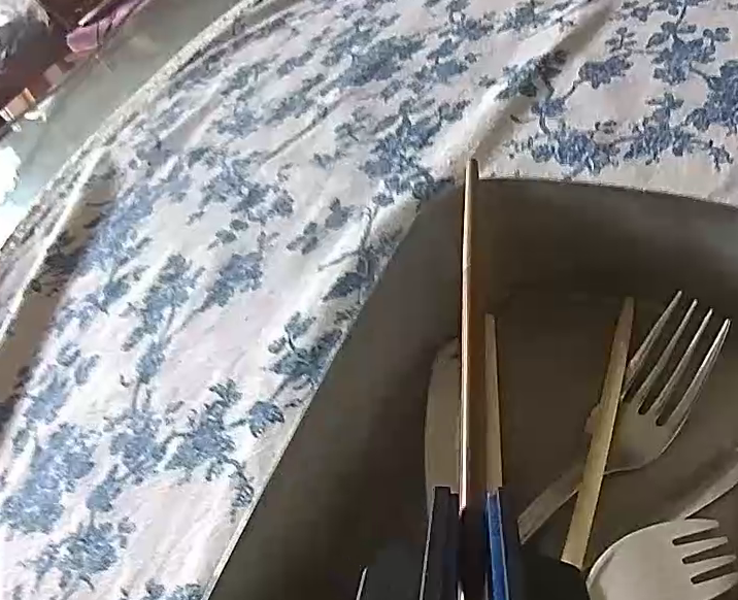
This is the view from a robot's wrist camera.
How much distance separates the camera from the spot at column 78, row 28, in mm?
about 1340 millimetres

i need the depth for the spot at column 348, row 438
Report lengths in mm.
about 181 millimetres

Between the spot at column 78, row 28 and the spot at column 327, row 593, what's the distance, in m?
about 1.558 metres

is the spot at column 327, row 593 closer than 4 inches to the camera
nope

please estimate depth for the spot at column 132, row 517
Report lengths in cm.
about 24.1 centimetres

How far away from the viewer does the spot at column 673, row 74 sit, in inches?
about 11.3 inches

